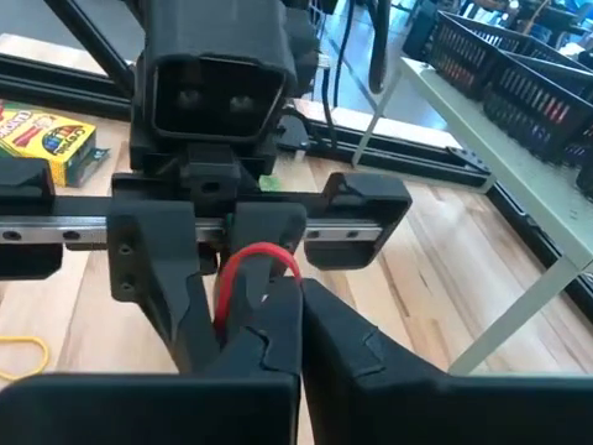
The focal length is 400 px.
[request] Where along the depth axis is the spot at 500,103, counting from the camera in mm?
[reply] 384
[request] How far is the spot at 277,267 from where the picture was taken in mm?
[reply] 156
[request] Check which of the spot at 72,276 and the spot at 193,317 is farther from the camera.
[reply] spot at 72,276
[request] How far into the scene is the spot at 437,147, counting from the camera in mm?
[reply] 664
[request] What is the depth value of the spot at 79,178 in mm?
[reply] 368
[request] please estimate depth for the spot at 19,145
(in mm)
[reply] 339
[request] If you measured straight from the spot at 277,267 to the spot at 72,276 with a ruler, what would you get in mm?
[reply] 212
